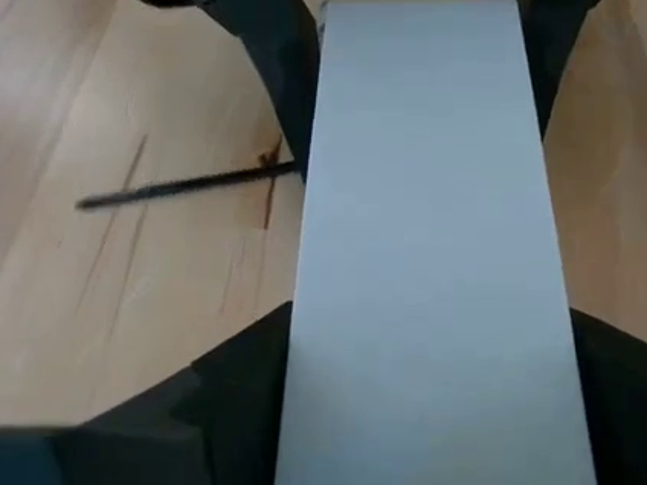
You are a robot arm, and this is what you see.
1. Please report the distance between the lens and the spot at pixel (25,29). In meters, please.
0.235 meters
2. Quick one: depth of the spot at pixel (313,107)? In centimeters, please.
13.9 centimeters
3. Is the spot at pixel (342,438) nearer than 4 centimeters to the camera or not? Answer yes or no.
no
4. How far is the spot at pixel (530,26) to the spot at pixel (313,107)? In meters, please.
0.061 meters
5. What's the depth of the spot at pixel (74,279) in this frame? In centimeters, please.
16.4 centimeters
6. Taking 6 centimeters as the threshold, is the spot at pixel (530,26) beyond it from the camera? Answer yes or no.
yes
